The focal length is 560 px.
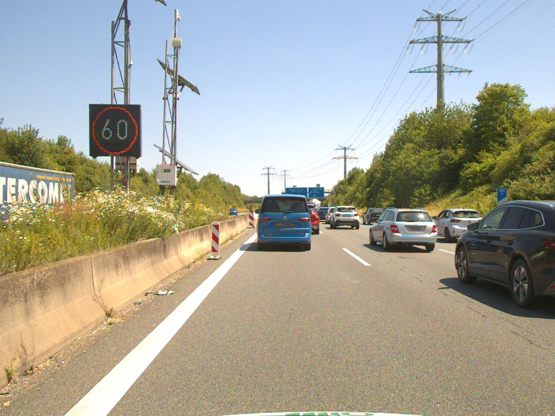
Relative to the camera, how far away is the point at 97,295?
7.48 meters

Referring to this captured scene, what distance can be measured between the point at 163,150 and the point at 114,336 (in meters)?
11.9

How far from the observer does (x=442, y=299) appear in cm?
916

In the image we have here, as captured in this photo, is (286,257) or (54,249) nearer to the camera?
(54,249)

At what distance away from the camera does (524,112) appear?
189 ft

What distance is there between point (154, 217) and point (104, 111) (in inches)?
109

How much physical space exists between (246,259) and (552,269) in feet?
31.0

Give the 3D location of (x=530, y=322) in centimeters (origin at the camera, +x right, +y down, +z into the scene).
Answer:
(339, 147, 740)

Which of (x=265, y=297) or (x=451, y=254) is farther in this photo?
(x=451, y=254)

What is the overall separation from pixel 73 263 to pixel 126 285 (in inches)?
78.9

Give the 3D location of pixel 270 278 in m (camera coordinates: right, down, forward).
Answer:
(-0.14, 1.41, 11.82)

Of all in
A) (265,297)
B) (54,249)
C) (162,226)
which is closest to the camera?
(54,249)

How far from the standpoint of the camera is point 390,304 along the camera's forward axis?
8.54 m

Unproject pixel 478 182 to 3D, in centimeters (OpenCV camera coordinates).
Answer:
(1915, -228, 5266)

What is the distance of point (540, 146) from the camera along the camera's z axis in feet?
138

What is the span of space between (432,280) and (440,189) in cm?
5527

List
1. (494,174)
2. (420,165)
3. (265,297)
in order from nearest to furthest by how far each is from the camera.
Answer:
(265,297), (494,174), (420,165)

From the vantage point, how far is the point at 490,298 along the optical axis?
925 centimetres

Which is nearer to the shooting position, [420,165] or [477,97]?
[477,97]

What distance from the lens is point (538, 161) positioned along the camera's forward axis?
128 feet

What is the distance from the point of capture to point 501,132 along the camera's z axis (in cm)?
5715

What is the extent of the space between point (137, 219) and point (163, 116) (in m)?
7.34

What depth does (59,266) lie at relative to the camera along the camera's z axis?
6.41 metres
